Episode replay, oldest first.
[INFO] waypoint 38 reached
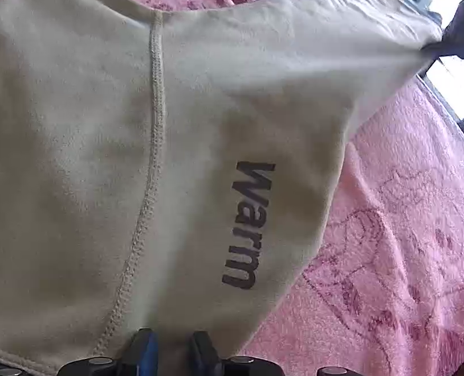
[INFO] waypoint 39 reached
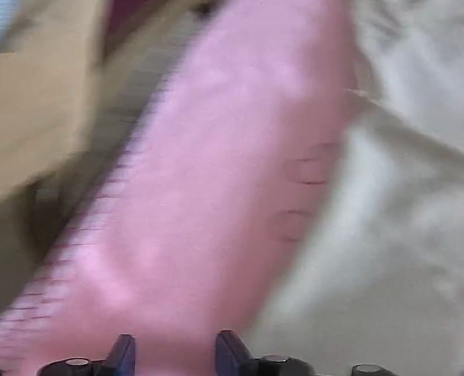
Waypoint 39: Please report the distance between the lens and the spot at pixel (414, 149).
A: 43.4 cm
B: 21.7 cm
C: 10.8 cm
B
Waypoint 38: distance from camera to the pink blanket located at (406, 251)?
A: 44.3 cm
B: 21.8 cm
B
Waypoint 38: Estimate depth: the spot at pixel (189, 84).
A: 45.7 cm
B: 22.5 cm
B
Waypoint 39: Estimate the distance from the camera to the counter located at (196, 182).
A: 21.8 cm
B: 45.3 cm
A
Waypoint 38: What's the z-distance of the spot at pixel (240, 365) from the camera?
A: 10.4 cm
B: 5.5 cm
A
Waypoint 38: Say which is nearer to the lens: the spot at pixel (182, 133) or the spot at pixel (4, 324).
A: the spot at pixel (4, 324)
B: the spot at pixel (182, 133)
A
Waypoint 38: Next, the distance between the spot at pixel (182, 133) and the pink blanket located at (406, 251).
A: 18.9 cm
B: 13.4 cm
B
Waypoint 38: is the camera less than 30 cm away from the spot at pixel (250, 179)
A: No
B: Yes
B
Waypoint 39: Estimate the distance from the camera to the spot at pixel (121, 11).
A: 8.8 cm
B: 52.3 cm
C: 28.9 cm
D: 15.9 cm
C
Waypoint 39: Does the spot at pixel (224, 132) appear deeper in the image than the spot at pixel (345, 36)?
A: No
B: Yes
A
